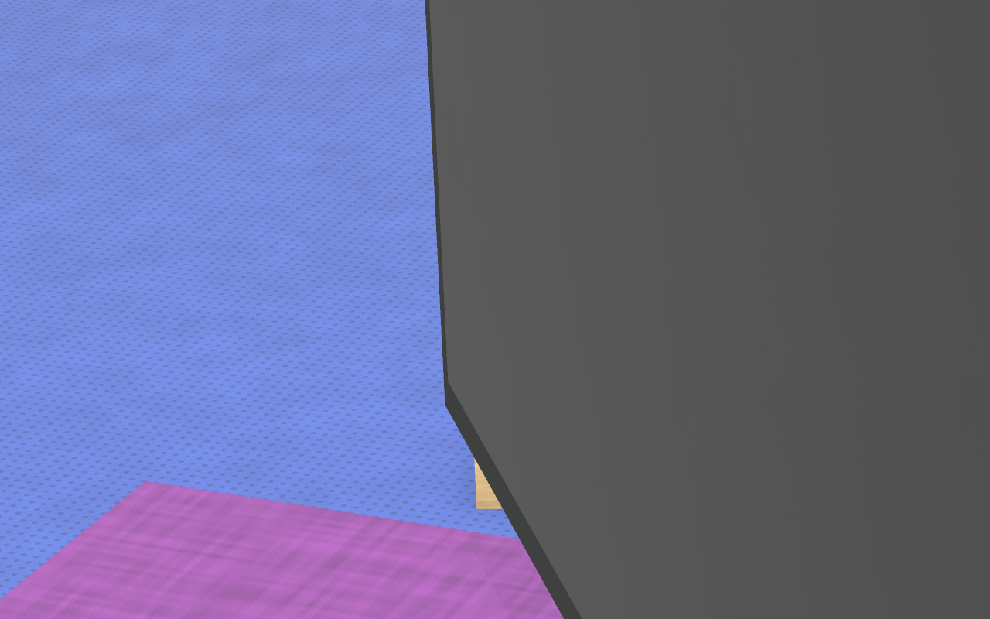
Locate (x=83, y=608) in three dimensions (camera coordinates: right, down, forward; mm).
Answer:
(-125, 91, 1220)

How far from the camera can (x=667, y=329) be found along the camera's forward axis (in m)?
0.882

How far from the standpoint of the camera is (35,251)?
3418 millimetres

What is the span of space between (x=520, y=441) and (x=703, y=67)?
255 mm

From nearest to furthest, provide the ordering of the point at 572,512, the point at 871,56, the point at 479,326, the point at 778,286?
the point at 871,56 → the point at 778,286 → the point at 572,512 → the point at 479,326

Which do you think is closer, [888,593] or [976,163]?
[976,163]

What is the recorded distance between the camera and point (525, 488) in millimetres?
1062

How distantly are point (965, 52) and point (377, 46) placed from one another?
10.682 ft

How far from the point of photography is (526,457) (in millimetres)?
1056

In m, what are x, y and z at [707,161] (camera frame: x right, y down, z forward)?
(0.044, -0.031, 0.830)

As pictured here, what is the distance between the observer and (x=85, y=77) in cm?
384.4

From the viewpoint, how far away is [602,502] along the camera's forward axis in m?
0.969

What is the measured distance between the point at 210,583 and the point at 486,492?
5.450 feet

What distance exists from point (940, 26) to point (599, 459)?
1.038 ft

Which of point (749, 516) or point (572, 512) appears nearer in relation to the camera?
point (749, 516)

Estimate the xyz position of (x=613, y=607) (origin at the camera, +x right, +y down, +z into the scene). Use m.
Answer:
(0.029, 0.072, 0.972)

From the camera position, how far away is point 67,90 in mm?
3812

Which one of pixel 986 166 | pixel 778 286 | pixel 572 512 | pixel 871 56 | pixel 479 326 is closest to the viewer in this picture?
pixel 986 166

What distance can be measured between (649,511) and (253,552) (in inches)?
13.78

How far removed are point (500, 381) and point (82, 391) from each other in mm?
2077

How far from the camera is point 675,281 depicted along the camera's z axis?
34.23 inches

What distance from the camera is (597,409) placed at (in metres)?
0.963
